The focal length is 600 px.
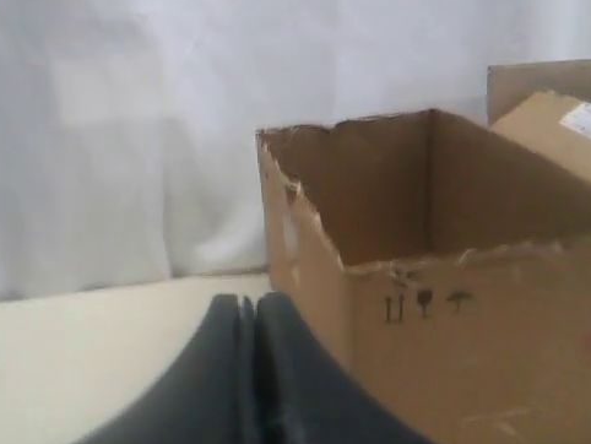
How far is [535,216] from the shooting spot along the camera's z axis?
53.1 centimetres

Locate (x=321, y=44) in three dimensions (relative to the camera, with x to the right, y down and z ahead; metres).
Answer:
(0.029, -0.194, 0.658)

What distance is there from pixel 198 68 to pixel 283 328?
1.904 feet

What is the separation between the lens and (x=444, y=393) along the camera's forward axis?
16.26 inches

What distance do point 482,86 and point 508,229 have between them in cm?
21.8

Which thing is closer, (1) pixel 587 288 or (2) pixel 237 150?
(1) pixel 587 288

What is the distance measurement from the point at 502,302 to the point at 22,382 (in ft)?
1.495

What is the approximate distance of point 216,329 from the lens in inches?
3.89

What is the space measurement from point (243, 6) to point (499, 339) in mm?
416

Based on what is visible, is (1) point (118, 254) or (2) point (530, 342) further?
(1) point (118, 254)

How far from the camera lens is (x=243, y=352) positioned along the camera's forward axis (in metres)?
0.093

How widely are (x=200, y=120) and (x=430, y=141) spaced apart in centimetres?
26.0

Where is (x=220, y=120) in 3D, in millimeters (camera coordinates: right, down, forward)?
(-85, -114, 673)

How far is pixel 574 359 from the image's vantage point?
423 mm

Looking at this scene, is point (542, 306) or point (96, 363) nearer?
point (542, 306)

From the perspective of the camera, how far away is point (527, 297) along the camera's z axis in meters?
0.390

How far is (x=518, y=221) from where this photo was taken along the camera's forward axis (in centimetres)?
55.6

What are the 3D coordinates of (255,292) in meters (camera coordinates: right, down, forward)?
(-0.048, 0.085, 0.726)

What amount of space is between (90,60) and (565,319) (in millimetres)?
497

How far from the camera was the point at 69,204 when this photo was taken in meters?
0.681

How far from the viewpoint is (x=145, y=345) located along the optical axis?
638 mm
